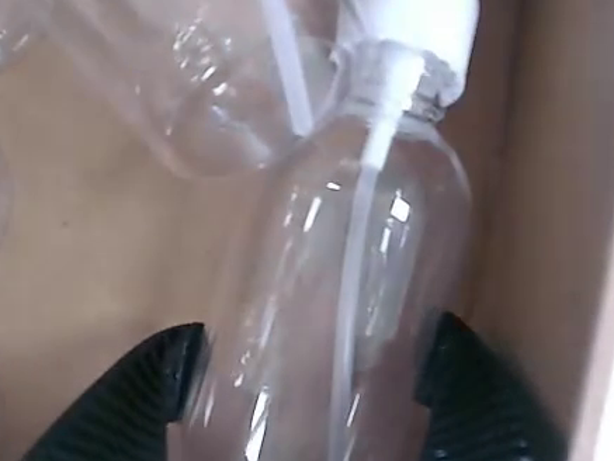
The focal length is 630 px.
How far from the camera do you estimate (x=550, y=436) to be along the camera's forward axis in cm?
9.2

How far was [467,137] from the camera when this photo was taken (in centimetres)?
14.0

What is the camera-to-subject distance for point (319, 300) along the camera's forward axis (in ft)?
0.398

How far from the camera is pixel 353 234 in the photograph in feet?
0.396

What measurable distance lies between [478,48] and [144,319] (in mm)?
95

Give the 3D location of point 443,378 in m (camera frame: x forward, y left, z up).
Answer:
(0.105, -0.023, -0.025)

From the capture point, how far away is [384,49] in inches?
4.75

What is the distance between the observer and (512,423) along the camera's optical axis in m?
0.093

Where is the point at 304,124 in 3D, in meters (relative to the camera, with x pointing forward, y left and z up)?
(0.132, 0.001, 0.022)

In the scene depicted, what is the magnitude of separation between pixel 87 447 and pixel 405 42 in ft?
0.286

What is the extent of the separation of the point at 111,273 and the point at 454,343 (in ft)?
0.245

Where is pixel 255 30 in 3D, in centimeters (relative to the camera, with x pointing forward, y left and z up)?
(13.6, 1.1, 4.3)

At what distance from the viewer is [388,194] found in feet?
0.400

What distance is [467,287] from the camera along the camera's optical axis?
141mm

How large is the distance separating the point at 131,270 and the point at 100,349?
19 millimetres

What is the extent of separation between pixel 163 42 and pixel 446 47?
59mm

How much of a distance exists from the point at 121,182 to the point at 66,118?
0.057 ft

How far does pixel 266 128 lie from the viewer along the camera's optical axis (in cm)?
13.5
